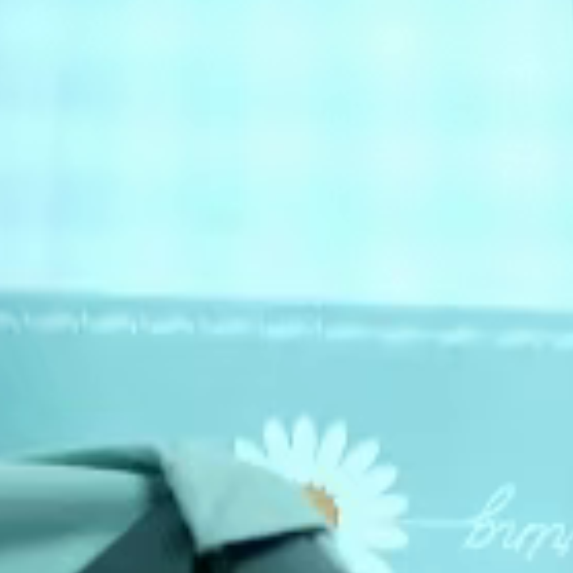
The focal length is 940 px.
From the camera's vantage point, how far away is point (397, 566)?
56.8cm

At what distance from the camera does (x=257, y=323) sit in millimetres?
590

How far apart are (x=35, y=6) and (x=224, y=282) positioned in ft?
0.748

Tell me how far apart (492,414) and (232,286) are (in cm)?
18.0

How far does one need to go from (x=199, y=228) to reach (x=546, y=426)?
0.816ft

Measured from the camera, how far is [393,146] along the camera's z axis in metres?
0.634

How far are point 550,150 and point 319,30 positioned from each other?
0.565 ft

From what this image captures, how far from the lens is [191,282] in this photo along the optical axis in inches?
23.27

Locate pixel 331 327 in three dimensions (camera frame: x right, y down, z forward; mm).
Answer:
(28, 26, 596)

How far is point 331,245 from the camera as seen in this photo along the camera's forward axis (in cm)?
60.9

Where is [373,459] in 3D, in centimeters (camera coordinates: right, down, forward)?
(5.3, 10.6, 58.3)

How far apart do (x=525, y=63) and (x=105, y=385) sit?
354mm

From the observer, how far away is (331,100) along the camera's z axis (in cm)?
63.7

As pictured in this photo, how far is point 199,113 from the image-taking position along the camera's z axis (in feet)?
2.040

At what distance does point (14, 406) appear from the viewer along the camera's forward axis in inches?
21.97

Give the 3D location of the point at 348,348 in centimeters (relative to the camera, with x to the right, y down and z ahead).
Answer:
(3.8, 3.9, 59.4)

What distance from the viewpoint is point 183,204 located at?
0.604 m

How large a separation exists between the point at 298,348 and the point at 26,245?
18.2 cm
